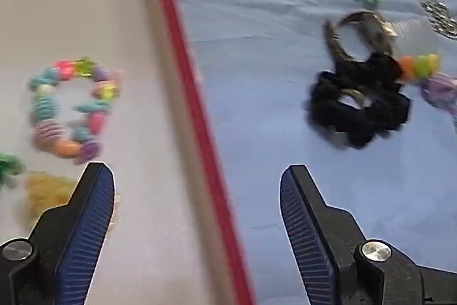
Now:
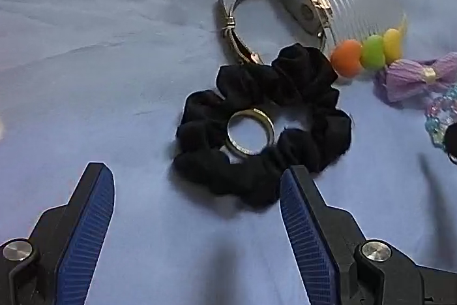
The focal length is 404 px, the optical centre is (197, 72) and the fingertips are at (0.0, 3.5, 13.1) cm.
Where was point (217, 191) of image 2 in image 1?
[336, 130]
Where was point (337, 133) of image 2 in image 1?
[402, 107]
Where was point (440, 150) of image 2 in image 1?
out of view
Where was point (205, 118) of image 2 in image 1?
[330, 84]
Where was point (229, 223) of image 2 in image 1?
[340, 152]
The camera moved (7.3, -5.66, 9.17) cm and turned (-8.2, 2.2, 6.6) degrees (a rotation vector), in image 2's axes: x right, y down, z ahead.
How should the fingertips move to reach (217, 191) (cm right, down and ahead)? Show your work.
Same point in image 1: (336, 130)
Lens distortion: small
Corrected for the turn = (336, 130) rotated by (8.2, -2.2, -6.6) degrees = (320, 56)
Shift in y = 56 − 191 = -135 px
Pixels from centre = 56 − 72 = -16 px
Depth = (focal length × move down − pixels from centre × move ahead) / shift = (404 × (-5.66) − (-16) × 9.17) / (-135) = (-2286.64 − (-146.72)) / (-135) = -2139.92 / (-135) = 15.9 cm
Right of the camera = (x − centre x) × depth / focal length = (217 − 197) × 15.9 / 404 = 0.8 cm
Down from the camera = (y − centre y) × depth / focal length = (191 − 72) × 15.9 / 404 = 4.7 cm
From the fingertips = (right, down, depth) − fingertips = (0.8, 4.7, 15.9) − (0.0, 3.5, 13.1) = (0.8, 1.2, 2.8) cm
Is that point where the fingertips would close? no
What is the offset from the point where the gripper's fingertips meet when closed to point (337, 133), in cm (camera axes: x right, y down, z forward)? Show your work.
Same point in image 1: (402, 107)
Lens distortion: noticeable, but triangulation still works here
Corrected for the turn = (402, 107) rotated by (8.2, -2.2, -6.6) degrees = (383, 27)
Shift in y = 27 − 133 = -106 px
Pixels from centre = 27 − 72 = -45 px
Depth = (focal length × move down − pixels from centre × move ahead) / shift = (404 × (-5.66) − (-45) × 9.17) / (-106) = (-2286.64 − (-412.65)) / (-106) = -1873.99 / (-106) = 17.7 cm
Right of the camera ≈ 6.5 cm
Down from the camera ≈ 2.8 cm
From the fingertips = (right, down, depth) − fingertips = (6.5, 2.8, 17.7) − (0.0, 3.5, 13.1) = (6.5, -0.7, 4.6) cm
Is that point where the fingertips would close? no
